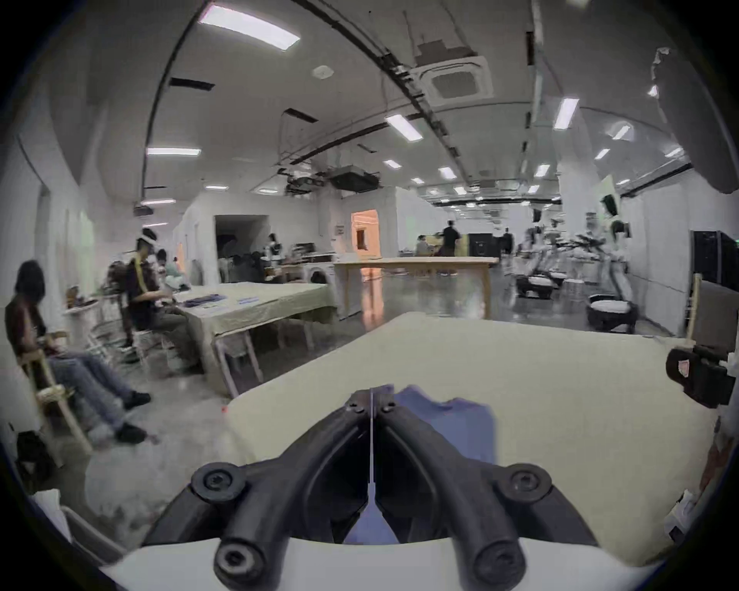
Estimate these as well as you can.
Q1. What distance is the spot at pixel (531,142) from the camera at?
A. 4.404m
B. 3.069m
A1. A.

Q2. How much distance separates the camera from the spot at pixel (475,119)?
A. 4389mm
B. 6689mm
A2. A.

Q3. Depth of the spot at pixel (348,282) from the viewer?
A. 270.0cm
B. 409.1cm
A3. A.

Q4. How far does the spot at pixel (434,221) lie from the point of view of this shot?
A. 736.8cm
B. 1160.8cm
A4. A.

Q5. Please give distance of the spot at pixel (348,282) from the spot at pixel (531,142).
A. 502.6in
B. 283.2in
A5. B.

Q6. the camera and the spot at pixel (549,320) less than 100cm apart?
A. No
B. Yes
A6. A.

